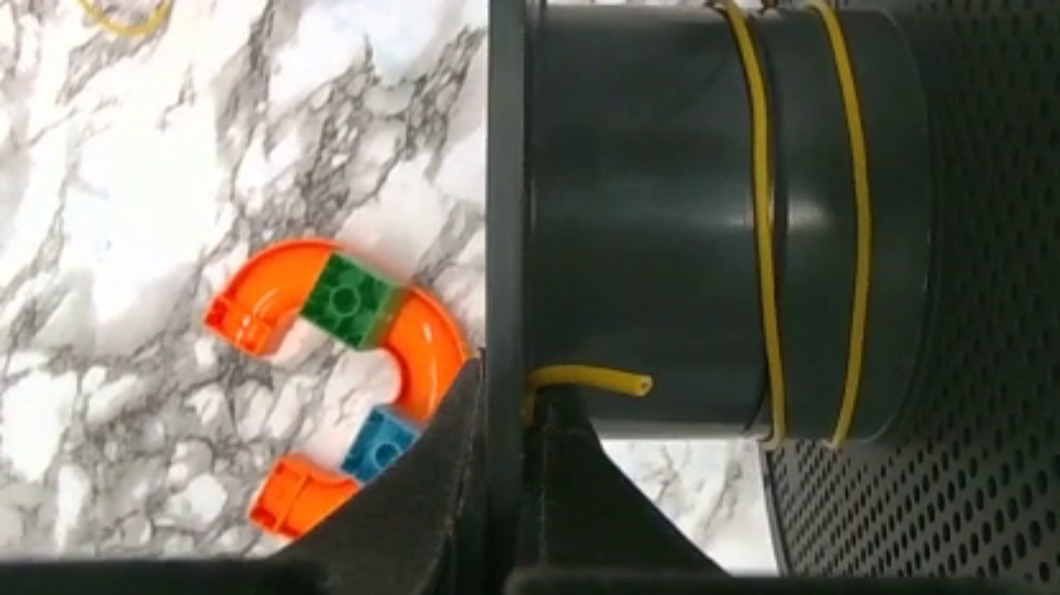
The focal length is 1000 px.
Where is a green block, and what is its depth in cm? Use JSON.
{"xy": [351, 302], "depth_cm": 42.7}
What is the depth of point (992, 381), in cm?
13.4
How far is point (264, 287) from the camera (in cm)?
45.7
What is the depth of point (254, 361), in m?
0.470
